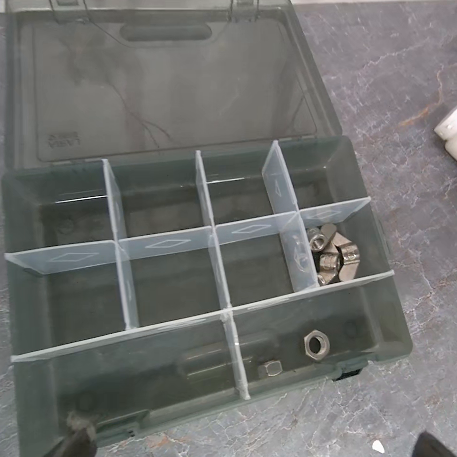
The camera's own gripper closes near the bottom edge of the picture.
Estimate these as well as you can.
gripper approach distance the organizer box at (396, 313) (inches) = 6.6
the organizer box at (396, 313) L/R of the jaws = right
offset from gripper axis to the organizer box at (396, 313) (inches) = 5.0 right, 2.9 down
